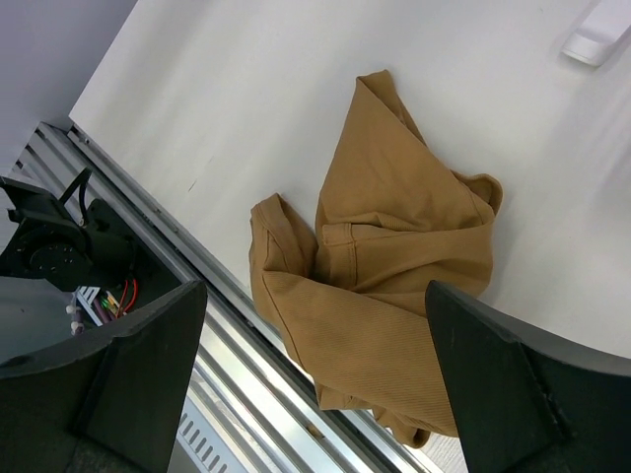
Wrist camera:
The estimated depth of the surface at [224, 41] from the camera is 461 mm.
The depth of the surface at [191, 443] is 381 mm.
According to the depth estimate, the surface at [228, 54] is 454 mm from the camera.
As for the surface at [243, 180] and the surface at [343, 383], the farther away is the surface at [243, 180].
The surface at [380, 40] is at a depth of 375 mm.
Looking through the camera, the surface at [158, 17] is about 521 mm away.
